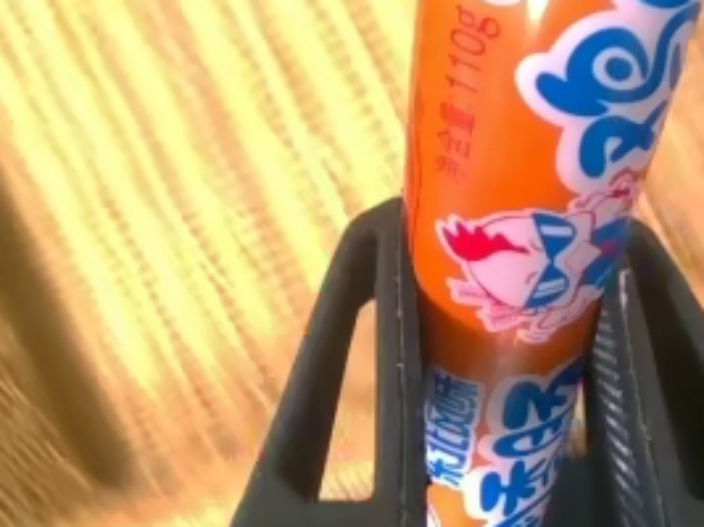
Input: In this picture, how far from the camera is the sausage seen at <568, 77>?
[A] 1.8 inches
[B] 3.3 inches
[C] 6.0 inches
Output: [B]
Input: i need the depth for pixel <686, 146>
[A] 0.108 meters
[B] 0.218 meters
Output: [B]
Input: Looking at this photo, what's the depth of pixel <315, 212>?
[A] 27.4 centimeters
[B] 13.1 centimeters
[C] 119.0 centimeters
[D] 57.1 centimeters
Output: [A]
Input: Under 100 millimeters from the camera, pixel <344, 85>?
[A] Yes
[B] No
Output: [B]
